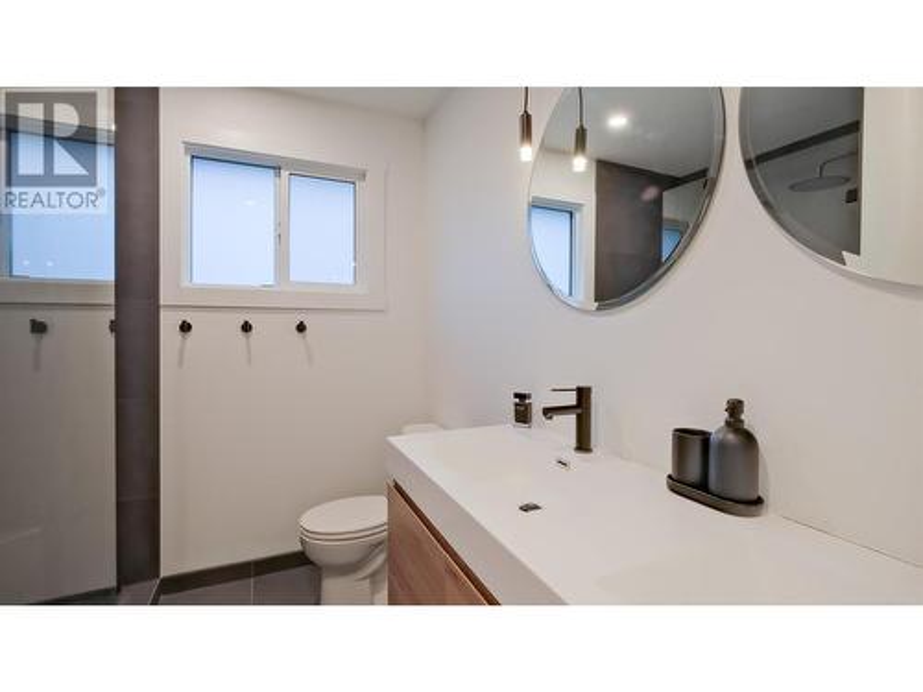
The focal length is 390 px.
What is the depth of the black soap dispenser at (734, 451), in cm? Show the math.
Edges: (735, 398), (735, 502)
Actual size: about 19.7 cm
Apparent size = 502 - 398 = 104 px
Distance = focal length * actual size / apparent size = 390 * 19.7 / 104 = 73.9 cm
